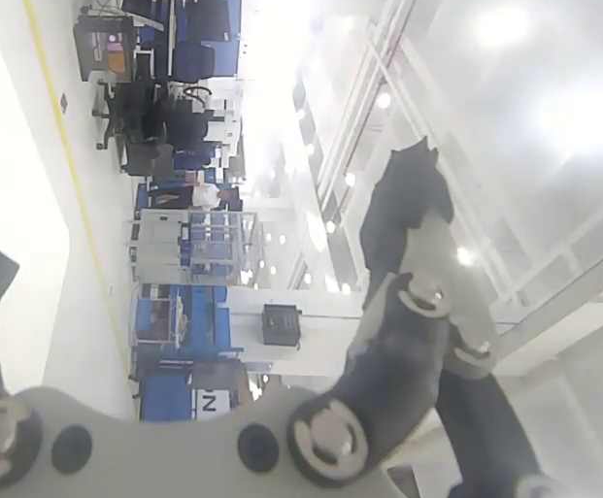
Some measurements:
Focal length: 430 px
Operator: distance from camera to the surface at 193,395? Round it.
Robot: Somewhere near 635 centimeters.
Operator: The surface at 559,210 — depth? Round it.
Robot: That's 463 centimeters.
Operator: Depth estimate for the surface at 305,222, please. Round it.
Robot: Maybe 726 centimeters.
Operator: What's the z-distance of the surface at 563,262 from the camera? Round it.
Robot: Estimated at 479 centimeters.
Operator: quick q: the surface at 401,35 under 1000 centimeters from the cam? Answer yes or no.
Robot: yes
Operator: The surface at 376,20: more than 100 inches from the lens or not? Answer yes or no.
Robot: yes
